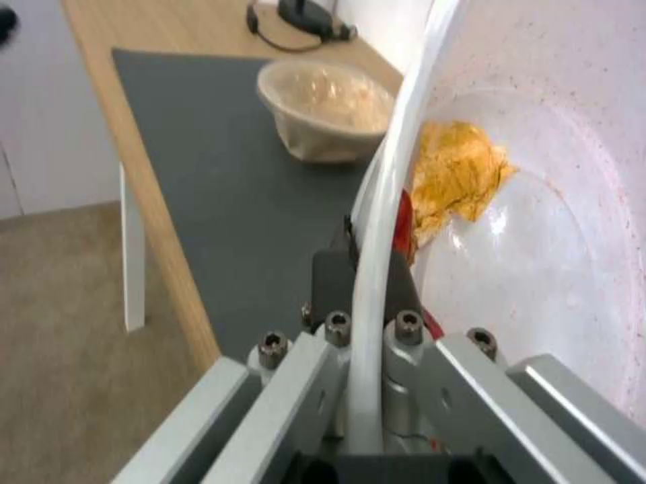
| range to point (x=27, y=105) | 0.97 m |
| front-most of point (x=45, y=199), point (x=249, y=136) | point (x=249, y=136) |
| depth reading for point (x=159, y=322) | 1.08 m |
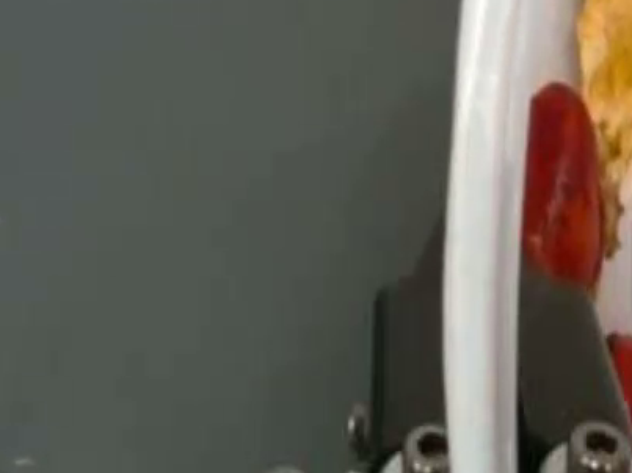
| range to point (x=77, y=406) | 0.19 m |
| front-most of point (x=358, y=278), point (x=79, y=2) | point (x=358, y=278) |
| depth reading for point (x=374, y=231) | 0.22 m |
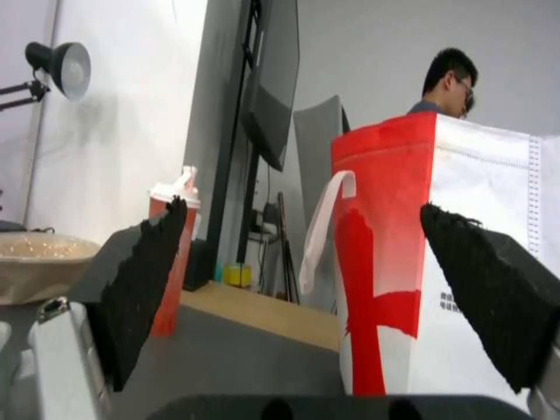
| range to point (x=510, y=114) | 2.57 m |
| front-most of point (x=345, y=215), point (x=282, y=199) | point (x=345, y=215) |
| depth reading for point (x=293, y=43) | 1.43 m |
